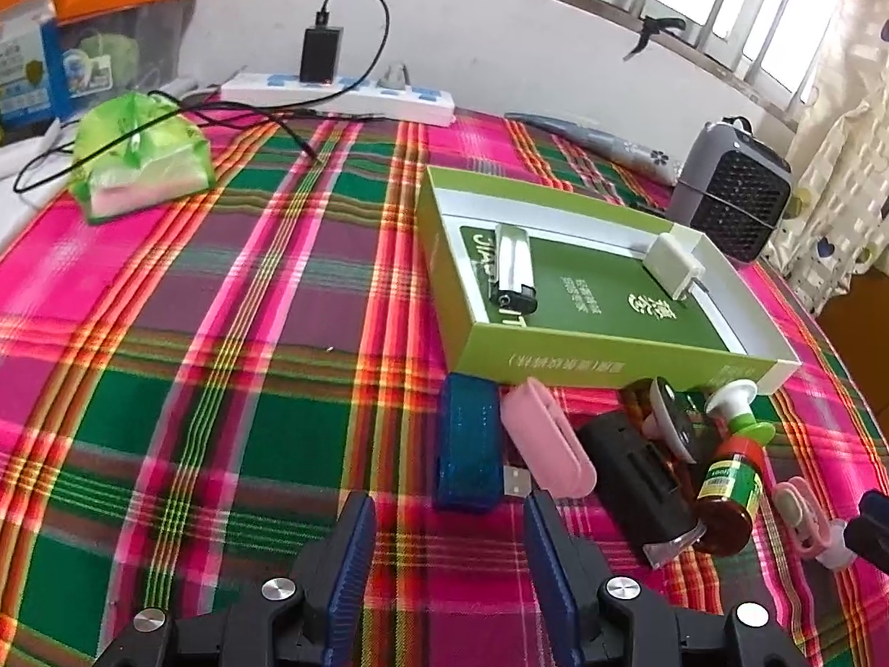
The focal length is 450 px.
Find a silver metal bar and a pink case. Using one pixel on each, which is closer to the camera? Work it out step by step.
Silver metal bar: pixel (754, 71), depth ≈ 51.8 cm
Pink case: pixel (537, 423), depth ≈ 16.2 cm
Compare the depths: 16.2 < 51.8
Closer to the camera: pink case
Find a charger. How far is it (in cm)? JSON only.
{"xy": [320, 45], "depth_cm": 34.7}
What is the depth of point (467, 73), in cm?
54.9
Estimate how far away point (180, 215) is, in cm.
22.7
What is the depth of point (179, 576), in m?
0.114
